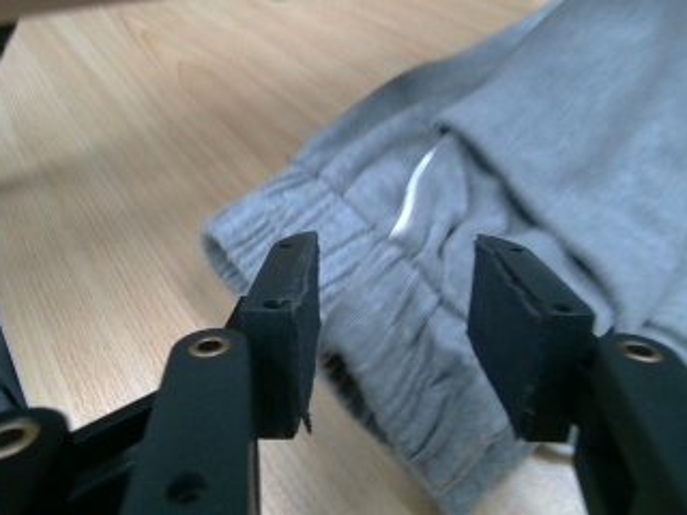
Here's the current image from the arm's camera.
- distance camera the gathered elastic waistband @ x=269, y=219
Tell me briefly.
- Around 17.7 centimeters.
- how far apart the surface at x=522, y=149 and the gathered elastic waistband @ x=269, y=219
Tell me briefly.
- Roughly 10.2 centimeters in a straight line.
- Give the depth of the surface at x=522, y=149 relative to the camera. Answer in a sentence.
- That's 18.0 centimeters.
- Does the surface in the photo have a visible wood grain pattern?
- Yes, it does.
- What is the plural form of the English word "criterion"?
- The plural form of "criterion" is "criteria".
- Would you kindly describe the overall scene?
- A grey fabric garment with a gathered, elasticated edge lies loosely on a light wood-grain surface. Two black gripper jaws are open in the foreground, with the gathered edge of the fabric between and beyond them.
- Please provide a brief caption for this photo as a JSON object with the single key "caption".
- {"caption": "A garment lying on a surface in front of an open robotic gripper"}
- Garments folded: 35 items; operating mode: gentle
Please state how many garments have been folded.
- The number of garments folded is 35 items.
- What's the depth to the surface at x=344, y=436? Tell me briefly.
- 14.8 centimeters.
